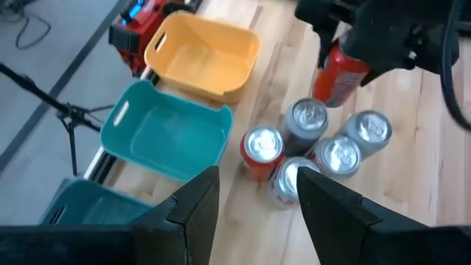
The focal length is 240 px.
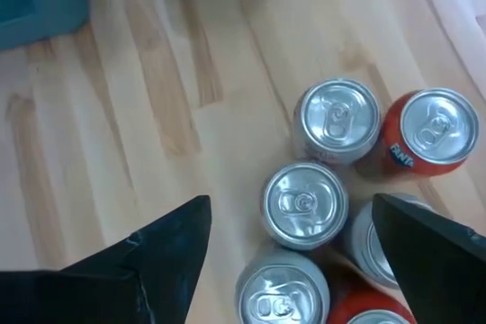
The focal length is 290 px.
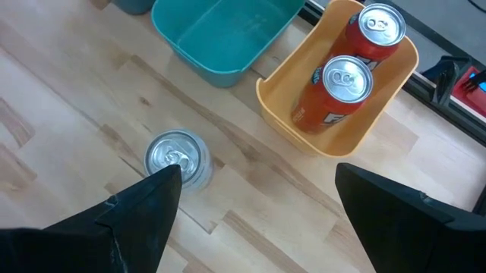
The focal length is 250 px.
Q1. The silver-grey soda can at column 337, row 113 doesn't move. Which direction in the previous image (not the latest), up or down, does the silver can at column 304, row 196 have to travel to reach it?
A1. up

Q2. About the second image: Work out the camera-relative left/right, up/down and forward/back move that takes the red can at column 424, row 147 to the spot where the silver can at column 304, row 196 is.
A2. left by 3.2 inches, down by 1.3 inches, back by 0.1 inches

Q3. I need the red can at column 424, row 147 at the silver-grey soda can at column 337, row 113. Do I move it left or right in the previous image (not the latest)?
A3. left

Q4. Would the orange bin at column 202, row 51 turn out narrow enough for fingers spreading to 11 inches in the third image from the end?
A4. yes

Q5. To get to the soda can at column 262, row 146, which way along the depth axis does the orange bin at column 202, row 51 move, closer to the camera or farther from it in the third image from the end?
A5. closer

